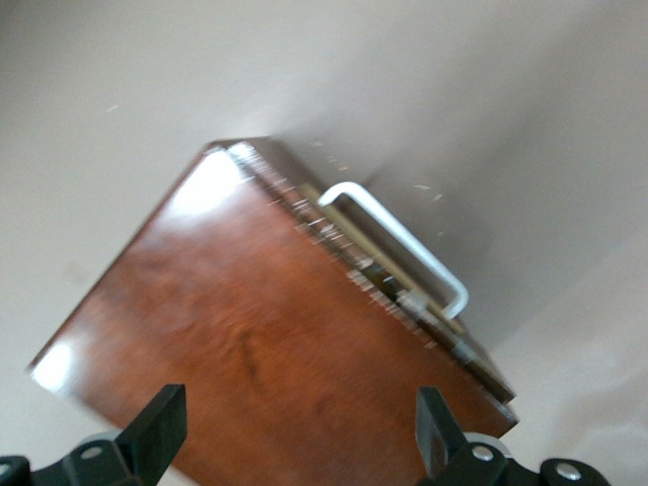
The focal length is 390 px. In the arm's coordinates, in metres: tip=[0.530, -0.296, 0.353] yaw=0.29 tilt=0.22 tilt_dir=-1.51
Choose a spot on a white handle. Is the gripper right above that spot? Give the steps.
White handle: at (351, 189)
Where the gripper would land: (322, 271)
Gap right in the picture ≈ 0.023 m
Gap up in the picture ≈ 0.052 m
Picture right, in the arm's axes = (cos(yaw), sin(yaw)) = (cos(0.29), sin(0.29)) = (0.958, 0.286)
Picture up, in the arm's axes = (-sin(yaw), cos(yaw)) = (-0.286, 0.958)
Move = gap right × picture right + gap up × picture up = 0.023 × (0.958, 0.286) + 0.052 × (-0.286, 0.958) = (0.007, 0.056) m
Goal = tip + move = (0.530, -0.296) + (0.007, 0.056) = (0.537, -0.240) m
Length of the move = √(0.007² + 0.056²) = 0.056 m
Lined up (within 0.02 m)? 0.056 ≥ 0.02, so no
